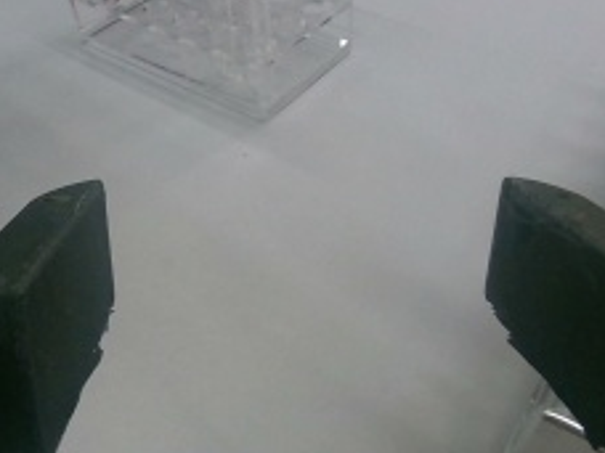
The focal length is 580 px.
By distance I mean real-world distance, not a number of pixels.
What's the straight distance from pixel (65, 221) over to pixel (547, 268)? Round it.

Going straight from pixel (65, 221) to pixel (547, 268) covers 7 cm.

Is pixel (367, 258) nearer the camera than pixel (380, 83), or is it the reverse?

From the camera's viewpoint, the closer of pixel (367, 258) and pixel (380, 83) is pixel (367, 258).

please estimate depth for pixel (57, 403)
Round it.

The camera sees pixel (57, 403) at a depth of 7 cm.

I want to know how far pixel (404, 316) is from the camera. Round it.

The range from the camera to pixel (404, 316) is 22 cm.

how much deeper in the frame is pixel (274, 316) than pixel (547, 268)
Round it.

Along the depth axis, pixel (274, 316) lies beyond pixel (547, 268) by 13 cm.

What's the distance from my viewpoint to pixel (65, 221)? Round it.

Pixel (65, 221) appears at a camera distance of 8 cm.

